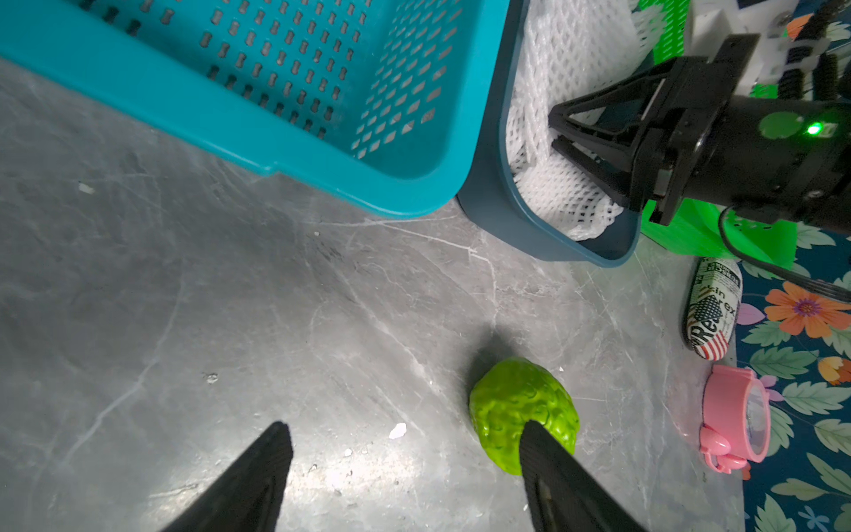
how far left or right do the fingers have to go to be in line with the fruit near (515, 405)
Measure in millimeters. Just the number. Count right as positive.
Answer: 68
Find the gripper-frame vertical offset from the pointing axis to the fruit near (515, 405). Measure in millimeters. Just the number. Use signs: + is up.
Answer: -74
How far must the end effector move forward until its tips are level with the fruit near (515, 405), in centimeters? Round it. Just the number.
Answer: 7
